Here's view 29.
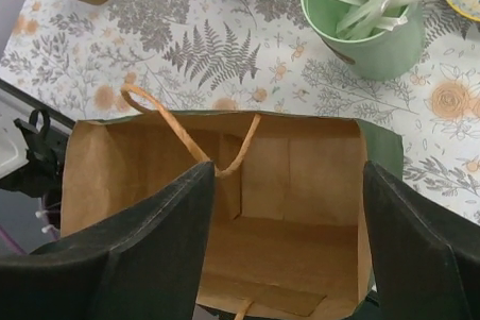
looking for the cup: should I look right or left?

right

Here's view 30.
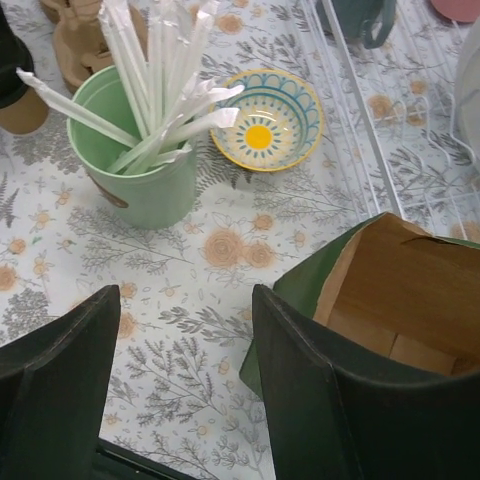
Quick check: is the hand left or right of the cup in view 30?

right

